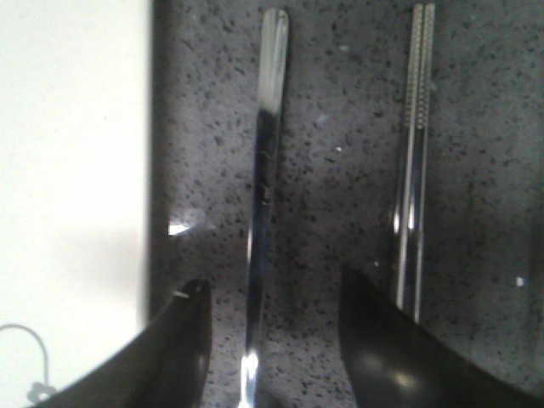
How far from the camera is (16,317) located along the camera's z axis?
152mm

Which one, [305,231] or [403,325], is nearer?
[403,325]

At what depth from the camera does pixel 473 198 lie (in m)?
0.148

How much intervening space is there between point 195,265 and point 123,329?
0.035m

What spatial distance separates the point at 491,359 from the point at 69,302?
154 mm

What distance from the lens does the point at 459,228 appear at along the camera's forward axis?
0.488 feet

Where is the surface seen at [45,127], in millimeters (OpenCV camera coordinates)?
(-76, -23, 144)

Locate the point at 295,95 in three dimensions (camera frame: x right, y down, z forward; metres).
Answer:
(0.009, -0.034, 0.144)

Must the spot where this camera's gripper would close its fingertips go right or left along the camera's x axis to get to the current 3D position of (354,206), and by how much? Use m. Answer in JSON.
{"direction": "right", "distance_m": 0.027}

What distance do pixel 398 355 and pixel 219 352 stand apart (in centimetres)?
9.5

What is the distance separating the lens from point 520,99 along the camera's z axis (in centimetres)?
14.4

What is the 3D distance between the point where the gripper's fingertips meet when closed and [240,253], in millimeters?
37

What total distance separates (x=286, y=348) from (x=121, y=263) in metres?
0.067

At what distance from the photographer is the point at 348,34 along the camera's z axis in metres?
0.142

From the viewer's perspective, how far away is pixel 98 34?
0.140m

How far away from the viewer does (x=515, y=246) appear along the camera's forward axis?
14.9 cm

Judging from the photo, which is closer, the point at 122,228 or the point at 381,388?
the point at 381,388

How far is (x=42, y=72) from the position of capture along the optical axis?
14.2cm

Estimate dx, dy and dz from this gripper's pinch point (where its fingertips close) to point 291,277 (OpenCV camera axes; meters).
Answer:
(0.005, -0.002, 0.034)

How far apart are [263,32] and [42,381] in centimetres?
14.8

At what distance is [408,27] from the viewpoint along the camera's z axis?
0.141 m

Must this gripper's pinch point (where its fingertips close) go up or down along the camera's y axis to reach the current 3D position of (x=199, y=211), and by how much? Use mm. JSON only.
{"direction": "up", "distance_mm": 26}

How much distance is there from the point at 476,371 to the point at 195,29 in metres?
0.126

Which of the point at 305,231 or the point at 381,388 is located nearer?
the point at 381,388

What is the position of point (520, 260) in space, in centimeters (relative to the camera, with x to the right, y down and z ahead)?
(8.9, 2.4, 15.0)
